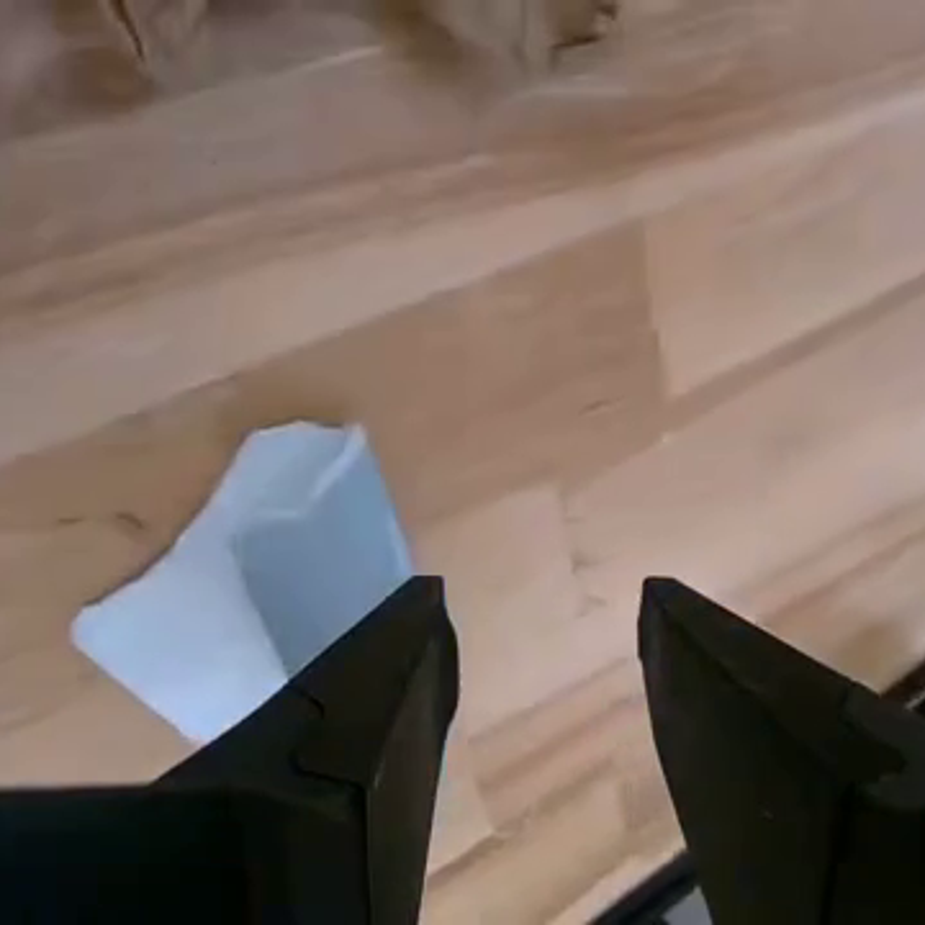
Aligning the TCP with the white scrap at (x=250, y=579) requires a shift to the left.
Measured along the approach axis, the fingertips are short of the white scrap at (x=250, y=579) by 4 cm.
